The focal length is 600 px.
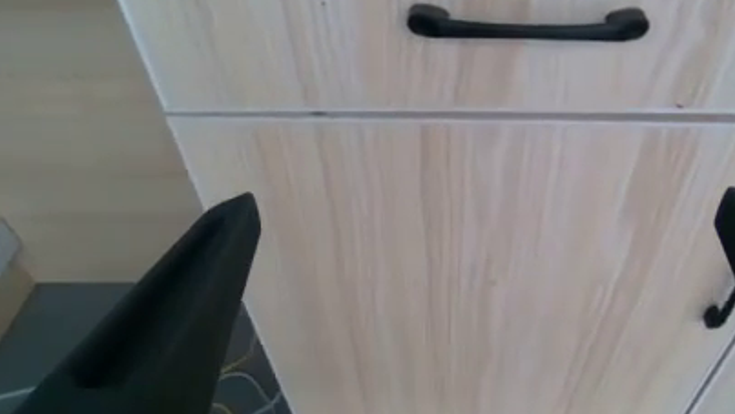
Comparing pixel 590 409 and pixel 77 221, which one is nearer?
pixel 590 409

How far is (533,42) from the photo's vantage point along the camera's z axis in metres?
0.338

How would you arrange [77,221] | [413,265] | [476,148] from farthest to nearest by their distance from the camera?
[77,221]
[413,265]
[476,148]

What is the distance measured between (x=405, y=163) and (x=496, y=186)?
6.9cm

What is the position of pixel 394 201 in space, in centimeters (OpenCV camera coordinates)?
(2.1, -0.4, 44.5)

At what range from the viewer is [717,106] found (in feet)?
1.186

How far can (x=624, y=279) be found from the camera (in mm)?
498

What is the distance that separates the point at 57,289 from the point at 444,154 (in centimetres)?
128.5

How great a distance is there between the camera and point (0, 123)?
113.1 centimetres

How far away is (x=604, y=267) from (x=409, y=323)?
19.3cm

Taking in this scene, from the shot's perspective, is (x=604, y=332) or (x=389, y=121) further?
(x=604, y=332)

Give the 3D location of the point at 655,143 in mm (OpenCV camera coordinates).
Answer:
(197, -44, 387)

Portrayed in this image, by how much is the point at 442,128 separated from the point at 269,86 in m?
0.111

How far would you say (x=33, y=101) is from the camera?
42.98 inches

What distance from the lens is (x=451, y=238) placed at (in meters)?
0.471

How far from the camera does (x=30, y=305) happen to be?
140.8cm

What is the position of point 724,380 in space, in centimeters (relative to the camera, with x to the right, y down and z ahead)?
(40.8, 19.8, 62.3)

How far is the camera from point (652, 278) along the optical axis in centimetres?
49.6

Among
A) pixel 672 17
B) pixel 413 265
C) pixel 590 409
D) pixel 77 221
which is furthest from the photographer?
pixel 77 221

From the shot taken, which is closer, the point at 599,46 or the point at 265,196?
the point at 599,46

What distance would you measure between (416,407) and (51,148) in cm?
84.9

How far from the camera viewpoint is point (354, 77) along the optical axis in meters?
0.367

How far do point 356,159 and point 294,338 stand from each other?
26.1 cm
